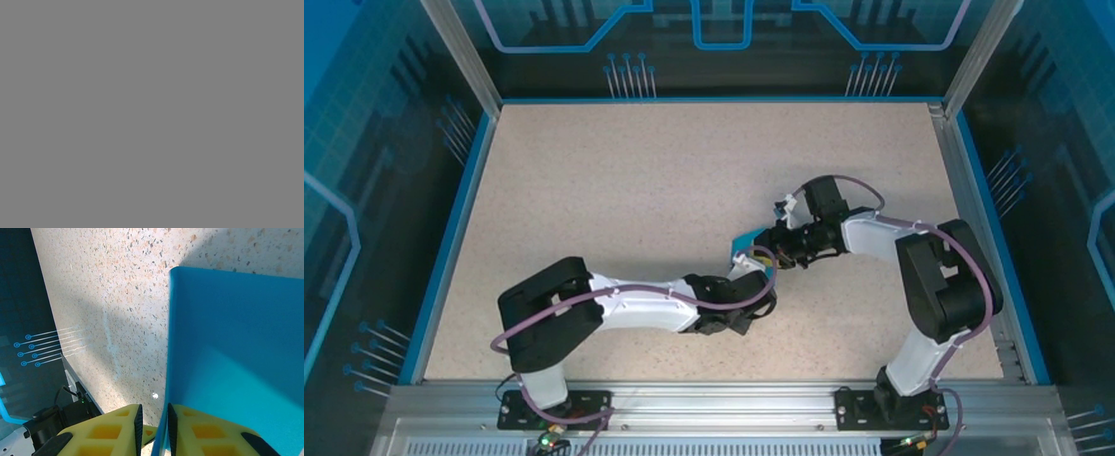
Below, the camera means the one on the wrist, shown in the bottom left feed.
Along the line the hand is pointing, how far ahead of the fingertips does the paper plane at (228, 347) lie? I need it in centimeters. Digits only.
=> 2.6
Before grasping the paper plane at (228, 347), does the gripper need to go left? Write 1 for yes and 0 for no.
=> 0
